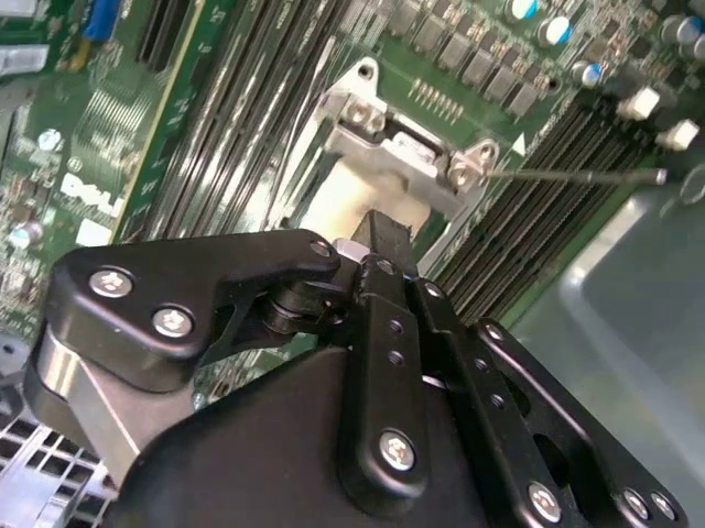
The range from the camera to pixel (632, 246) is 17.5 centimeters.
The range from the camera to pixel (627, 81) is 14.4 centimeters.
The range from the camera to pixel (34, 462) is 23.6 centimeters.
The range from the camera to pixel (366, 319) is 9.1 centimeters.
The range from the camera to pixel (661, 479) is 12.4 centimeters.
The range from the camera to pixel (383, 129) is 16.6 centimeters.
